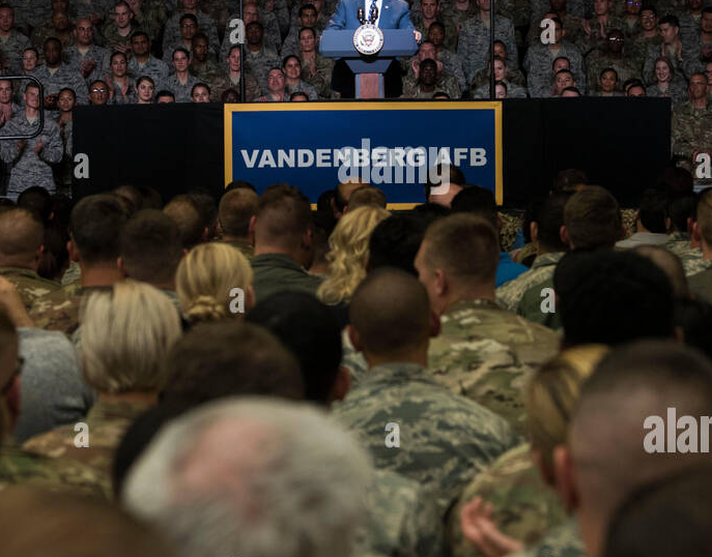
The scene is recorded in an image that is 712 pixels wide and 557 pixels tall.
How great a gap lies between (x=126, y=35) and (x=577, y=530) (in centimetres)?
1173

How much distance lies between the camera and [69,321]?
5142mm

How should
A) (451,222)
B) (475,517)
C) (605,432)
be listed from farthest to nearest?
(451,222) → (475,517) → (605,432)

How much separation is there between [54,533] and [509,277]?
5555 millimetres

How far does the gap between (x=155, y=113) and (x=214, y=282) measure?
611 centimetres

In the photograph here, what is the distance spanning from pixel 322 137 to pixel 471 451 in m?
6.66

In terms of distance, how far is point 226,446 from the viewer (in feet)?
5.31

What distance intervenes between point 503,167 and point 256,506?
8.51m

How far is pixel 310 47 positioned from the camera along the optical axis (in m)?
13.1

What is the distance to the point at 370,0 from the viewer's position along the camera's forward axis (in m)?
10.7

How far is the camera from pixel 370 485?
8.75ft

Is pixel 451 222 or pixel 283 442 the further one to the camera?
pixel 451 222

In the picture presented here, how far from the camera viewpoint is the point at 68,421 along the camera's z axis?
3959 mm

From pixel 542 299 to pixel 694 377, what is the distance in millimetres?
2934

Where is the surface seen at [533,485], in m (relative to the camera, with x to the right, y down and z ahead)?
(0.33, 0.39, 2.85)

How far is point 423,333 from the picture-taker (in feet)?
11.5

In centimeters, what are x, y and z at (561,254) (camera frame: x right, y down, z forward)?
(84, -10, 617)

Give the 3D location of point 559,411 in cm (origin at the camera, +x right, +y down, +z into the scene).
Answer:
(35, 23, 260)

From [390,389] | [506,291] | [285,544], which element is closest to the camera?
[285,544]

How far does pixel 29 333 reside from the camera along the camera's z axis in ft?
13.2

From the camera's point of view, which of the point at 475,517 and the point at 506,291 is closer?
the point at 475,517

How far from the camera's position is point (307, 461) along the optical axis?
162 centimetres
